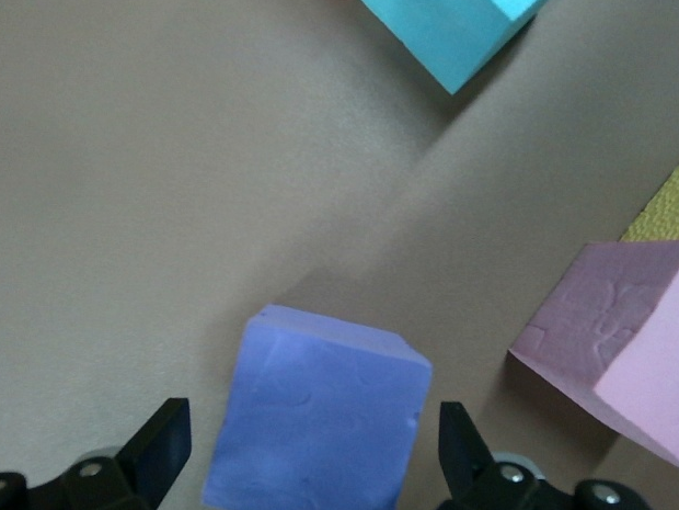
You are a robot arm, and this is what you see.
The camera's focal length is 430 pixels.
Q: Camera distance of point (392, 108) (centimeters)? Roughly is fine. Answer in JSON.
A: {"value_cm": 19}
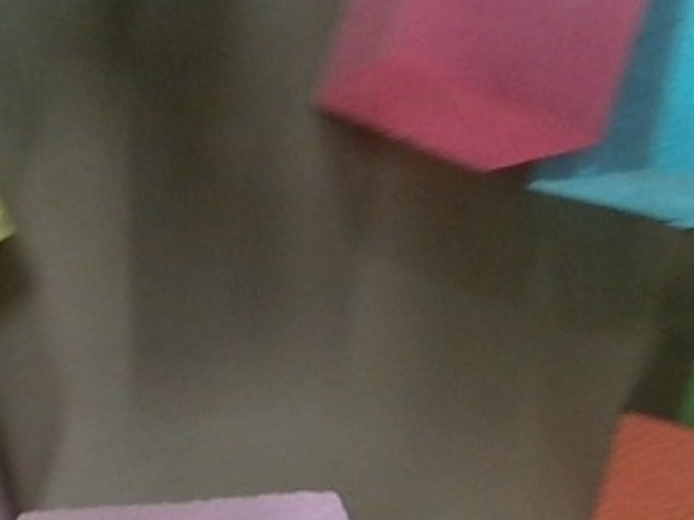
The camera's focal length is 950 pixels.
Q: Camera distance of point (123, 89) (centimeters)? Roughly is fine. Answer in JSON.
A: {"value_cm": 27}
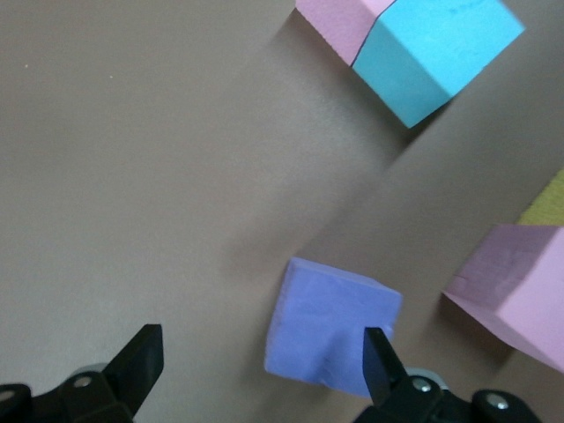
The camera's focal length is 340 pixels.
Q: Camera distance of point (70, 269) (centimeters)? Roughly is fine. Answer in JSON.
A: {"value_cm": 23}
